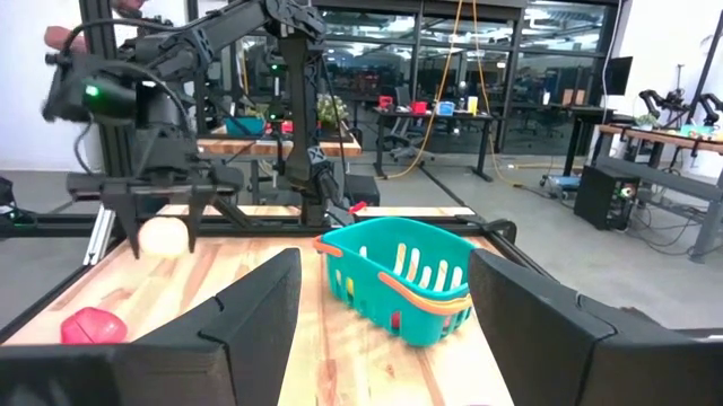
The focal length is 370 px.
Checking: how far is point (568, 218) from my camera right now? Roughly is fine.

The camera depth at point (568, 218) is 3.5 m.

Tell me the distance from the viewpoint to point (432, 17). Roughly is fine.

Measured from the camera, point (432, 17) is 4.5 m away.

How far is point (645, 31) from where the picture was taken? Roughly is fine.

The camera depth at point (645, 31) is 3.8 m.

